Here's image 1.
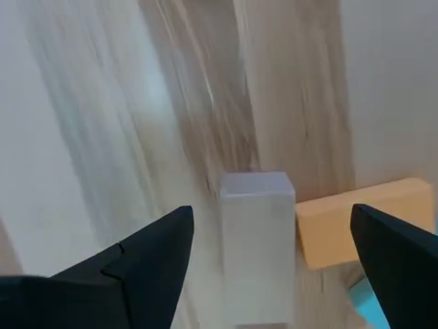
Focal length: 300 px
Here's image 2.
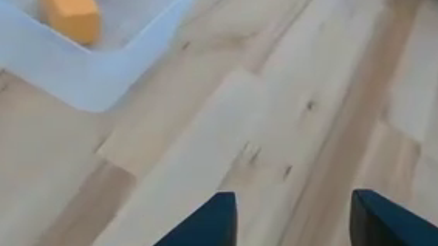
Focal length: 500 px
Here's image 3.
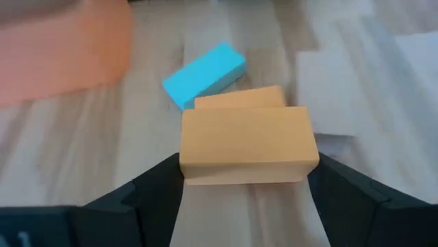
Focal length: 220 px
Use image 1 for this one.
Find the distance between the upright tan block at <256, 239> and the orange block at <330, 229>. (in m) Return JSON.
{"estimate_m": 0.037}
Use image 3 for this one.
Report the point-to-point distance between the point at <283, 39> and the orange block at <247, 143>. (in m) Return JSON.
{"estimate_m": 0.129}
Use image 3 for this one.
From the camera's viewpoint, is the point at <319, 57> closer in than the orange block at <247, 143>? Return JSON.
{"estimate": false}
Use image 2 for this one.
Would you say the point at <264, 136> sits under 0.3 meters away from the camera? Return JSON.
{"estimate": false}
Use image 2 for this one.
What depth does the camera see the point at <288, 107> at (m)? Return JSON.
{"estimate_m": 0.420}
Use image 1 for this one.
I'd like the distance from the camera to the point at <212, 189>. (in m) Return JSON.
{"estimate_m": 0.145}
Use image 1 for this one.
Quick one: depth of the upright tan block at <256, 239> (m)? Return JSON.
{"estimate_m": 0.121}
